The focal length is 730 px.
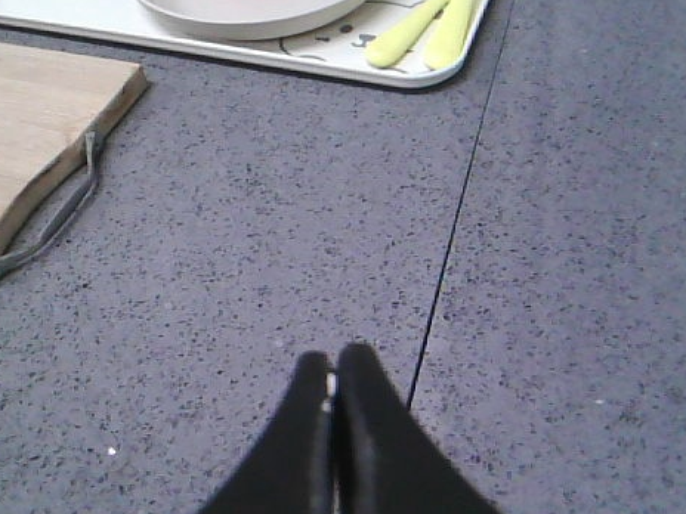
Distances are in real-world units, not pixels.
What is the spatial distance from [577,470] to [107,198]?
0.268 m

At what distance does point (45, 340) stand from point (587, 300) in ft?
0.812

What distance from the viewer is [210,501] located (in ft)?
0.247

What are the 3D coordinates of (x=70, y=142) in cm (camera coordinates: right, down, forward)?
(-15.2, -6.4, 40.2)

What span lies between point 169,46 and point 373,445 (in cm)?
44.1

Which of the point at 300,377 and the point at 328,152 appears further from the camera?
the point at 328,152

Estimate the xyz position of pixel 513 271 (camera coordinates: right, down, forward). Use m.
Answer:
(0.081, 0.006, 0.348)

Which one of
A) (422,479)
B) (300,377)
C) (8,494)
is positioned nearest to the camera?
(422,479)

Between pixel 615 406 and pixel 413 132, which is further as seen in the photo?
pixel 413 132

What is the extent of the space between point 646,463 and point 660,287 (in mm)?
88

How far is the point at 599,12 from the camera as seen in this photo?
492 mm

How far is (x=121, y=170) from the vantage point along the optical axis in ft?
1.341

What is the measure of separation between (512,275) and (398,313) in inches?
2.30

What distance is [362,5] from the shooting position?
50.9 cm

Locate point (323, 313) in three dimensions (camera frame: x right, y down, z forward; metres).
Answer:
(-0.009, 0.026, 0.337)

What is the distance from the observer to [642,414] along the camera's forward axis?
0.980 feet

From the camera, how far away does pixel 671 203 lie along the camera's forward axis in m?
0.372

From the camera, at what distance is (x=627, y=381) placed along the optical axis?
308 millimetres

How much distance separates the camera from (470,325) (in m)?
0.330

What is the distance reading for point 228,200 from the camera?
0.389 meters

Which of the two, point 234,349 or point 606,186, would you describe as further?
point 606,186

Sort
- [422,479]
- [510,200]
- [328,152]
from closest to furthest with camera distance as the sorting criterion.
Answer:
[422,479] → [510,200] → [328,152]

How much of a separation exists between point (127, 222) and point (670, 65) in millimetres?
337
